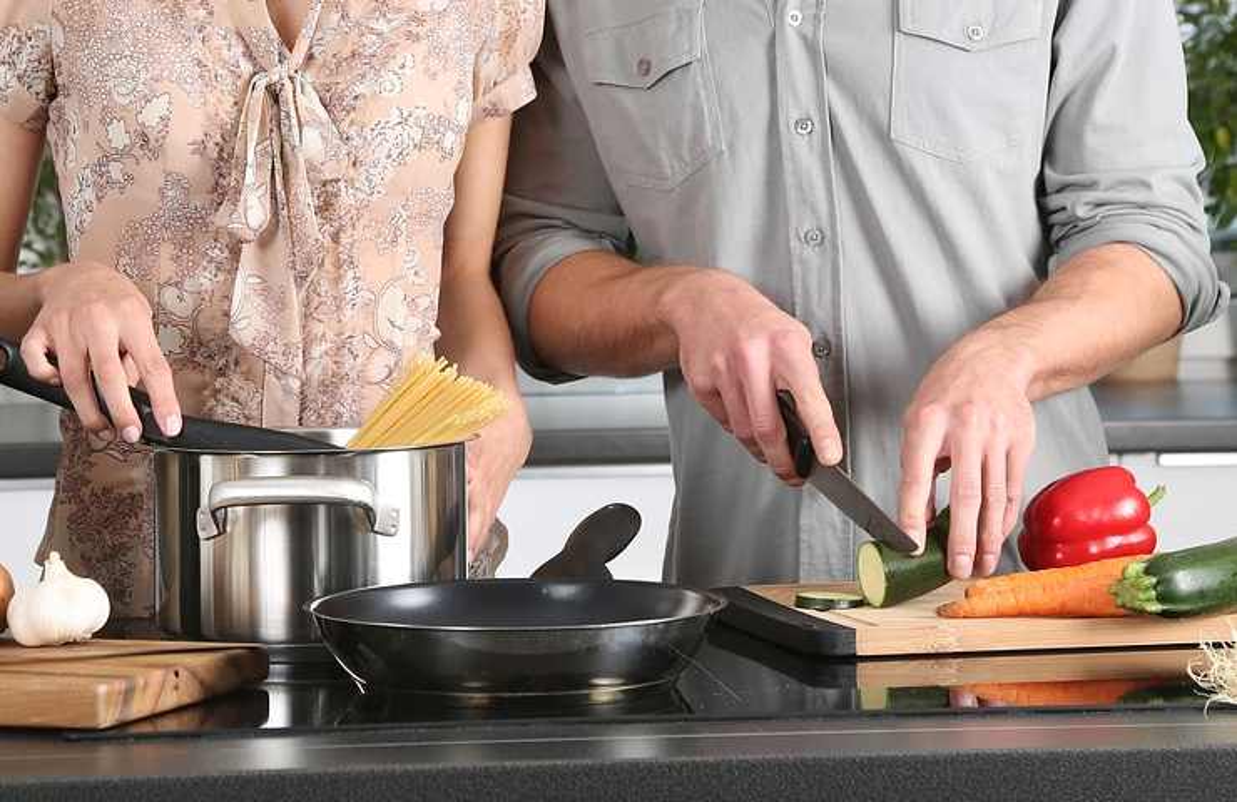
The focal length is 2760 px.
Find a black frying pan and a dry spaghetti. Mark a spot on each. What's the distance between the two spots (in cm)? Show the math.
Black frying pan: at (524, 629), depth ≈ 162.8 cm
Dry spaghetti: at (430, 408), depth ≈ 185.0 cm
Gap across the image ≈ 14.7 cm
Depth gap = 185.0 − 162.8 = 22.2 cm
Straight-line distance = √(gap across the image² + depth gap²) = √(14.7² + 22.2²) = 26.6 cm
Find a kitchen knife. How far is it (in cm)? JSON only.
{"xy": [838, 483], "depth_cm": 190.8}
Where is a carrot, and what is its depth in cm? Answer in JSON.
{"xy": [1045, 593], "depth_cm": 186.2}
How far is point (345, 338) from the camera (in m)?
2.17
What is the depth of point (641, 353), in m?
2.26
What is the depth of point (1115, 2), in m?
2.26
